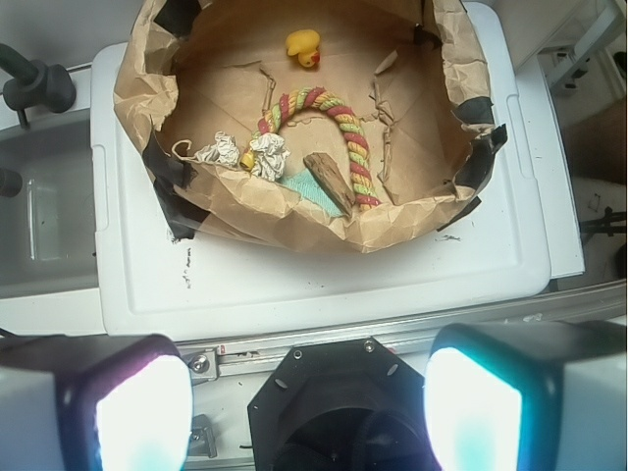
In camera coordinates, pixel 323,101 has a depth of 29.2 centimetres.
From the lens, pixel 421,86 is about 28.8 centimetres away.
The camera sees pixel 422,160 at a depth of 28.6 centimetres.
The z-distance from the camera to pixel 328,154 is 28.9 centimetres.
